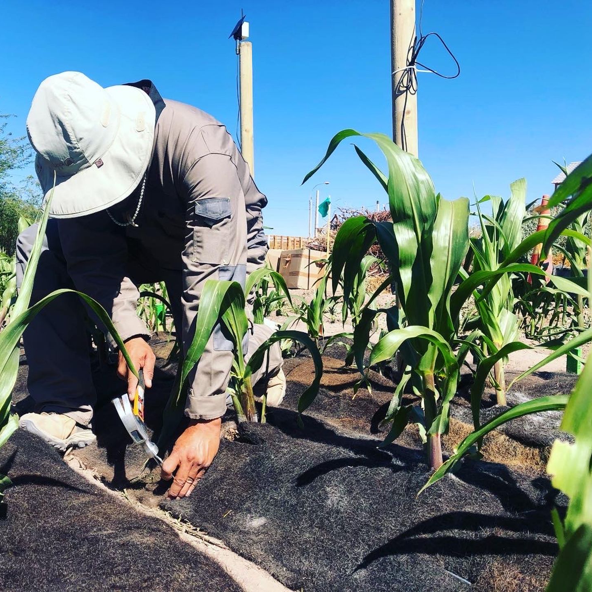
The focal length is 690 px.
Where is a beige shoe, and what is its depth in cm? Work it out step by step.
Location: (57, 430)
Endpoints: (20, 418), (95, 441)
Size in the image = √((95 - 20)² + (441 - 418)²) = 78 px
True size ≈ 19.5 cm
Depth = focal length × true size / size in the image = 690 × 19.5 / 78 = 172.5 cm
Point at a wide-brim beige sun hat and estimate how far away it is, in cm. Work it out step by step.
Location: (90, 141)
Endpoints: (88, 214), (90, 79)
Size in the image = √((90 - 88)² + (214 - 79)²) = 135 px
True size ≈ 27.7 cm
Depth = focal length × true size / size in the image = 690 × 27.7 / 135 = 141.6 cm
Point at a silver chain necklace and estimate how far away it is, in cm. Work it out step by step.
Location: (136, 210)
Endpoints: (120, 226), (148, 173)
Size in the image = √((148 - 120)² + (226 - 173)²) = 60 px
True size ≈ 14.5 cm
Depth = focal length × true size / size in the image = 690 × 14.5 / 60 = 166.8 cm
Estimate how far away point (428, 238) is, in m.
1.167
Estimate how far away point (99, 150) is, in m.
1.424
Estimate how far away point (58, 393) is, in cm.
179.7
